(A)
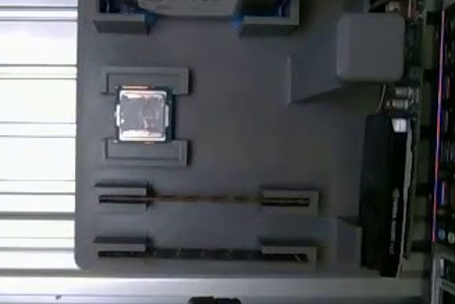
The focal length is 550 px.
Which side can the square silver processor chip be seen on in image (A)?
left
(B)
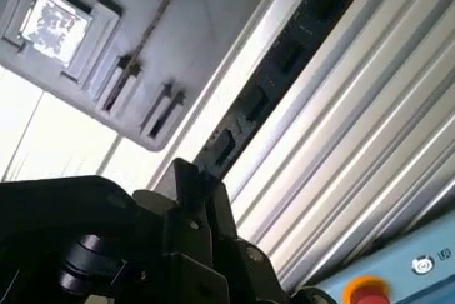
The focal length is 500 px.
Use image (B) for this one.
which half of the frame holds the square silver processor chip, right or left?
left
